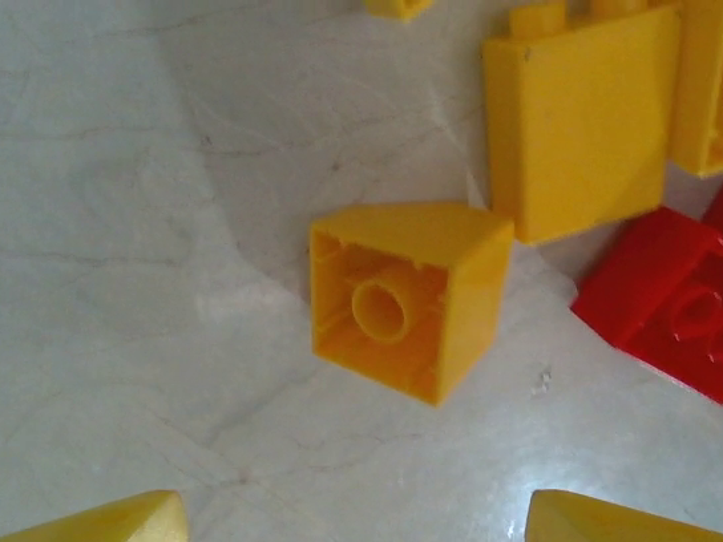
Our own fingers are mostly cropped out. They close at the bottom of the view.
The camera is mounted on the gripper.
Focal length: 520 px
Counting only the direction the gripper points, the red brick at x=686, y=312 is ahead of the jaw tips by 4.2 centimetres.
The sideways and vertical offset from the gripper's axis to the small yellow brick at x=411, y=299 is 1.0 centimetres right and 3.3 centimetres up.
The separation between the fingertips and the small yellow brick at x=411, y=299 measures 4.1 centimetres.
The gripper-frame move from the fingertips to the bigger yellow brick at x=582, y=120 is 4.2 centimetres right, 6.4 centimetres up and 3.4 centimetres forward.
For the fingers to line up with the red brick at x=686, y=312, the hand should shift 7.8 centimetres right.
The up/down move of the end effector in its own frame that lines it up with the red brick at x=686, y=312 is 2.1 centimetres up.
